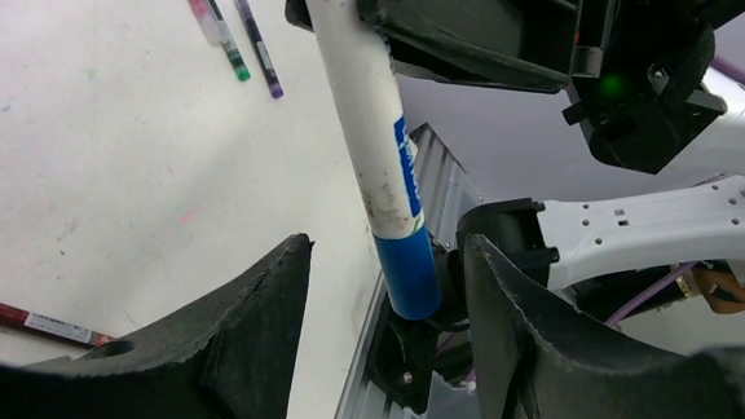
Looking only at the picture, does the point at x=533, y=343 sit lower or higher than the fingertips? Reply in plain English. The point at x=533, y=343 is lower in the picture.
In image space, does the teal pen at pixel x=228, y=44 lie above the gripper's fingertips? Yes.
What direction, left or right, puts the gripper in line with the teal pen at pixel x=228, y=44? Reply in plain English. From the hand's current position, the teal pen at pixel x=228, y=44 is to the left.
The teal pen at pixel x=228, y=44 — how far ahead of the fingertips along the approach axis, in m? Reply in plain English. In the pointing direction, the distance still to close between the jaws and the teal pen at pixel x=228, y=44 is 0.299 m.
